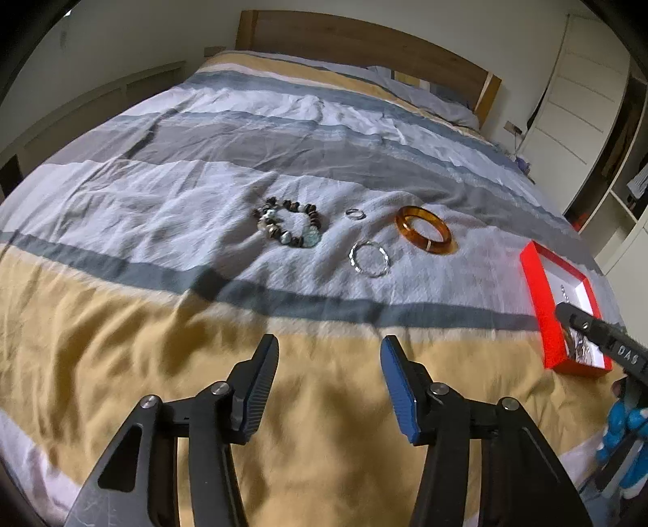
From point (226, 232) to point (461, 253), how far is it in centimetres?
26.7

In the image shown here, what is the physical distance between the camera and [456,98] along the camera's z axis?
47.50 inches

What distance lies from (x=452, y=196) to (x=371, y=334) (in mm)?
317

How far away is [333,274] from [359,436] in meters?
0.132

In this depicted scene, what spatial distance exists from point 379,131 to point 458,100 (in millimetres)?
1327

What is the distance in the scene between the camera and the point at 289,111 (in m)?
0.503

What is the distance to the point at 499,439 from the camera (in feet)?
0.164

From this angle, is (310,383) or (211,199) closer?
(310,383)

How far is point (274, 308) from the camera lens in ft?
0.605

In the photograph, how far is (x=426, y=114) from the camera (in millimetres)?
1043

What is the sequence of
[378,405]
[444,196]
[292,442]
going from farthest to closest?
[444,196] > [378,405] > [292,442]

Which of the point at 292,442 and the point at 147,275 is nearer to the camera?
the point at 292,442

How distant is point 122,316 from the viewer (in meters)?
0.138

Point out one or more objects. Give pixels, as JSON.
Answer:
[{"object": "beaded bracelet", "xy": [288, 225]}, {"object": "red box", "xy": [555, 300]}, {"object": "amber bangle", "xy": [423, 230]}, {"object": "silver twisted bangle", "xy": [369, 258]}, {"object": "small ring", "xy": [355, 214]}]

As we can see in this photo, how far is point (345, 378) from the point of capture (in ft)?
0.521

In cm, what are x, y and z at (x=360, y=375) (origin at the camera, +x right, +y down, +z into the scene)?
(2.1, 6.9, 16.3)

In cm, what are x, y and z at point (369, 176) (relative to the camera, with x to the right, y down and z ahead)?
(5.8, -14.6, 34.1)

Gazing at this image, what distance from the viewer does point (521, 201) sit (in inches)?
20.58
